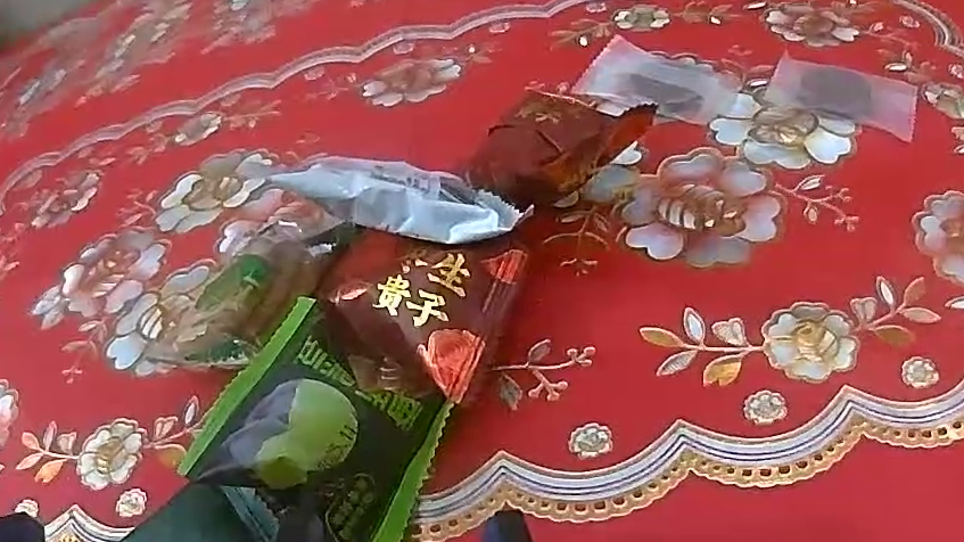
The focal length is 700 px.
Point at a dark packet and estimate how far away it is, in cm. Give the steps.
Location: (290, 427)
Endpoints: (234, 378), (415, 502)
Apparent size = sqrt((415 - 234)^2 + (502 - 378)^2) = 219 px
Real size: about 6.0 cm
Distance = focal length * real size / apparent size = 700 * 6.0 / 219 = 19.2 cm
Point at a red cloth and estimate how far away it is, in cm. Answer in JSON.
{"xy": [916, 427], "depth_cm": 15.5}
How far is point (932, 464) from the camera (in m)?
0.148
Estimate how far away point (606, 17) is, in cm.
30.7
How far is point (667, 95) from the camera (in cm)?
25.2
